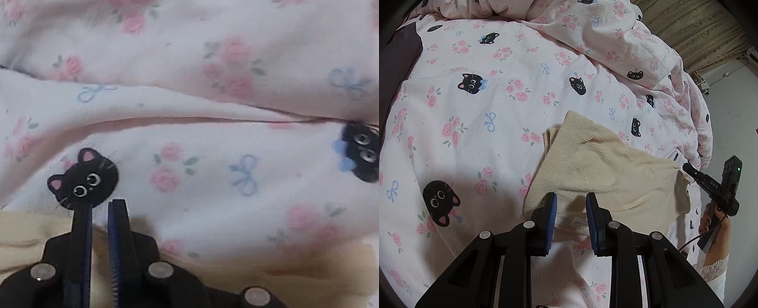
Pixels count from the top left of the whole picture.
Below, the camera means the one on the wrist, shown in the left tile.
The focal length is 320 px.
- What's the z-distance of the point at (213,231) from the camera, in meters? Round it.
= 0.13
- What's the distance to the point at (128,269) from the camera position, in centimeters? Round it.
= 8
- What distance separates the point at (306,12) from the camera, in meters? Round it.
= 0.12
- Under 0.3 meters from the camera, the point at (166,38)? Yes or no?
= Yes
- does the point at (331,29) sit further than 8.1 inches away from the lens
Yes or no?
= No
